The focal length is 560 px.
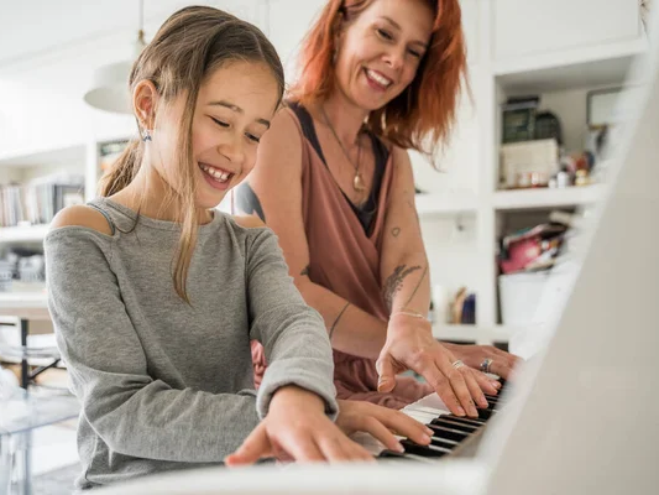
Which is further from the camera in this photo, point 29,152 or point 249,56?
point 29,152

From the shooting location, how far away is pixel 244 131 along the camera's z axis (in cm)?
78

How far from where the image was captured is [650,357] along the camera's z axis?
23 centimetres

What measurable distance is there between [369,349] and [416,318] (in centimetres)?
18

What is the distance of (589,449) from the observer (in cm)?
24

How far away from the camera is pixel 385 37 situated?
3.74ft

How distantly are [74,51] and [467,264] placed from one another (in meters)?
3.15

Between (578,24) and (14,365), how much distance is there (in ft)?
14.4

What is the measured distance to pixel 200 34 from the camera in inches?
31.0

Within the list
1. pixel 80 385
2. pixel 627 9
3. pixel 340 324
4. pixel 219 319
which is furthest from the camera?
pixel 627 9

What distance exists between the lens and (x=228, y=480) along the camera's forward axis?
0.74 ft

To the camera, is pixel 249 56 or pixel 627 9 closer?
pixel 249 56

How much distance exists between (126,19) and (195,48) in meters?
3.37

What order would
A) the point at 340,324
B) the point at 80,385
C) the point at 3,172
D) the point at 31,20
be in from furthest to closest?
the point at 3,172 → the point at 31,20 → the point at 340,324 → the point at 80,385

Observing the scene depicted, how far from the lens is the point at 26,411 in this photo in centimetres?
174

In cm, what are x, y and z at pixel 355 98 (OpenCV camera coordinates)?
(5, -31, 118)

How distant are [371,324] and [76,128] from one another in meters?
3.60

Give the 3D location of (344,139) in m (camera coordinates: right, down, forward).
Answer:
(0.03, -0.24, 1.26)

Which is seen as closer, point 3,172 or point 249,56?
point 249,56

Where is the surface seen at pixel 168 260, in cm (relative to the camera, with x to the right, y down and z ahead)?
(-22, 2, 76)

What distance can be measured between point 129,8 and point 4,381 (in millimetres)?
2580

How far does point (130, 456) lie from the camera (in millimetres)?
637

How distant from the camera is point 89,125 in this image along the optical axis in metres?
3.89
